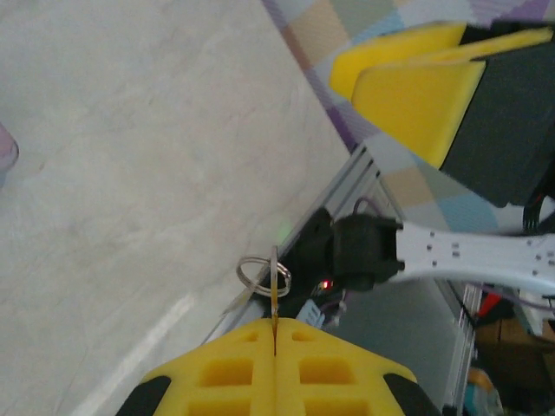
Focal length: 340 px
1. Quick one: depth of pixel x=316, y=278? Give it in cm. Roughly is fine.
45 cm.
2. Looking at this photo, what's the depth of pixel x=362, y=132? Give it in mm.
683 mm.
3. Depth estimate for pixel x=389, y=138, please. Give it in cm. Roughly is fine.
66 cm.
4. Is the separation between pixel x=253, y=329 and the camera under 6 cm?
No.
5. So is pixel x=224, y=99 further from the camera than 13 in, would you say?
Yes.
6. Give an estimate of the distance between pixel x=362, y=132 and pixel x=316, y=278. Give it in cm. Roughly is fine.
36 cm.
